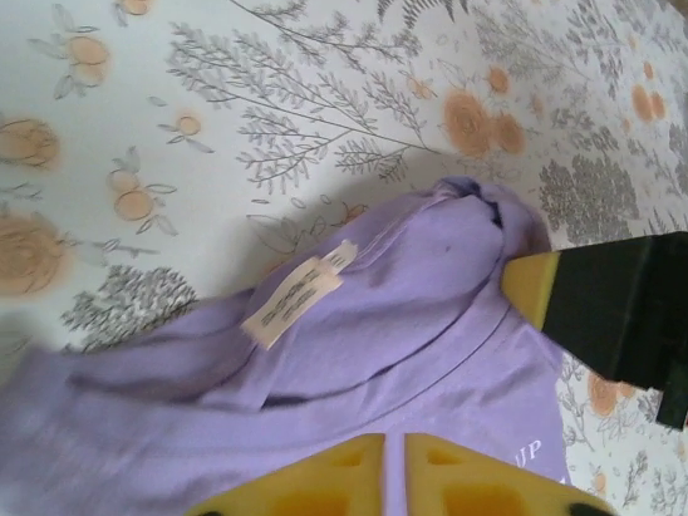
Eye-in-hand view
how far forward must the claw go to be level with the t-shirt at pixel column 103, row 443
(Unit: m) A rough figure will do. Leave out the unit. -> 0.05
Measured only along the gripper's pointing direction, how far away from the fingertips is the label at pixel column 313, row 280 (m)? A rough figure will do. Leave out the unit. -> 0.10
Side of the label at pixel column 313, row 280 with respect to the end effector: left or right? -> left
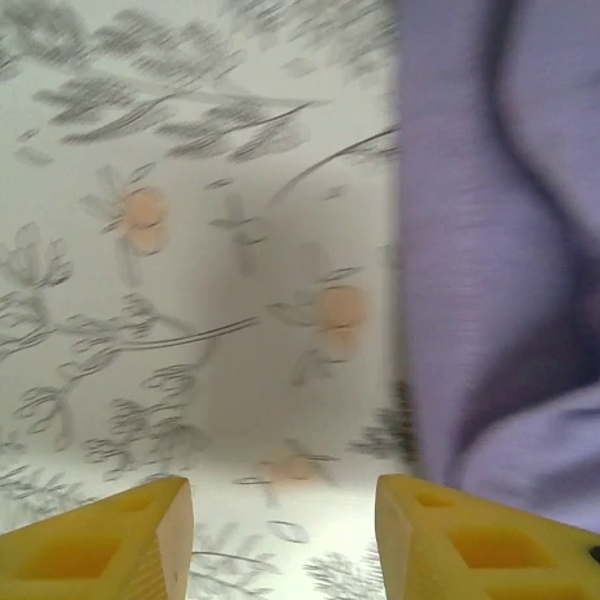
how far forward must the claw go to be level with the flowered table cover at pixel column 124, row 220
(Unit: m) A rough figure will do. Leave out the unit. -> 0.06
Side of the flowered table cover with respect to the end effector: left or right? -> left
